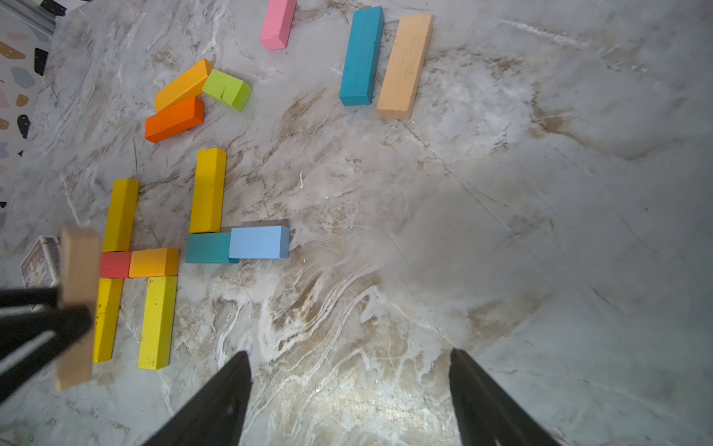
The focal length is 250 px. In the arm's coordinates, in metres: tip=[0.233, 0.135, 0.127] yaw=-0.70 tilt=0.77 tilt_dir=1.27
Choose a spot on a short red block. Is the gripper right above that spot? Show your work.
Short red block: at (115, 264)
Spot straight below the gripper: (403, 323)
Gap right in the image ≈ -0.341 m
Gap up in the image ≈ 0.048 m
Image right, in the arm's axes = (cos(yaw), sin(yaw)) = (cos(-0.70), sin(-0.70)) = (0.765, -0.644)
Image up, in the arm's axes = (-sin(yaw), cos(yaw)) = (0.644, 0.765)
Move = gap right · image right + gap up · image up = -0.341 · (0.765, -0.644) + 0.048 · (0.644, 0.765) = (-0.230, 0.256) m
Target = tip + move = (0.233, 0.135) + (-0.230, 0.256) = (0.003, 0.391) m
Length of the move = √((-0.230)² + 0.256²) = 0.344 m
Lined up (within 0.02 m)? 0.344 ≥ 0.02, so no
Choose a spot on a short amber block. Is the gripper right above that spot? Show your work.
Short amber block: at (153, 262)
Spot straight below the gripper: (403, 323)
Gap right in the image ≈ -0.274 m
Gap up in the image ≈ 0.049 m
Image right, in the arm's axes = (cos(yaw), sin(yaw)) = (cos(-0.70), sin(-0.70)) = (0.765, -0.644)
Image up, in the arm's axes = (-sin(yaw), cos(yaw)) = (0.644, 0.765)
Move = gap right · image right + gap up · image up = -0.274 · (0.765, -0.644) + 0.049 · (0.644, 0.765) = (-0.178, 0.214) m
Target = tip + move = (0.233, 0.135) + (-0.178, 0.214) = (0.055, 0.349) m
Length of the move = √((-0.178)² + 0.214²) = 0.278 m
Lined up (within 0.02 m)? 0.278 ≥ 0.02, so no
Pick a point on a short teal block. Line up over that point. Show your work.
Short teal block: at (208, 247)
Spot straight below the gripper: (403, 323)
Gap right in the image ≈ -0.193 m
Gap up in the image ≈ 0.062 m
Image right, in the arm's axes = (cos(yaw), sin(yaw)) = (cos(-0.70), sin(-0.70)) = (0.765, -0.644)
Image up, in the arm's axes = (-sin(yaw), cos(yaw)) = (0.644, 0.765)
Move = gap right · image right + gap up · image up = -0.193 · (0.765, -0.644) + 0.062 · (0.644, 0.765) = (-0.108, 0.172) m
Target = tip + move = (0.233, 0.135) + (-0.108, 0.172) = (0.125, 0.307) m
Length of the move = √((-0.108)² + 0.172²) = 0.203 m
Lined up before the move (within 0.02 m)? 0.203 ≥ 0.02, so no
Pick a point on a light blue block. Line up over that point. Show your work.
Light blue block: at (259, 242)
Spot straight below the gripper: (403, 323)
Gap right in the image ≈ -0.130 m
Gap up in the image ≈ 0.064 m
Image right, in the arm's axes = (cos(yaw), sin(yaw)) = (cos(-0.70), sin(-0.70)) = (0.765, -0.644)
Image up, in the arm's axes = (-sin(yaw), cos(yaw)) = (0.644, 0.765)
Move = gap right · image right + gap up · image up = -0.130 · (0.765, -0.644) + 0.064 · (0.644, 0.765) = (-0.058, 0.133) m
Target = tip + move = (0.233, 0.135) + (-0.058, 0.133) = (0.175, 0.268) m
Length of the move = √((-0.058)² + 0.133²) = 0.145 m
Lined up before the move (within 0.02 m)? 0.145 ≥ 0.02, so no
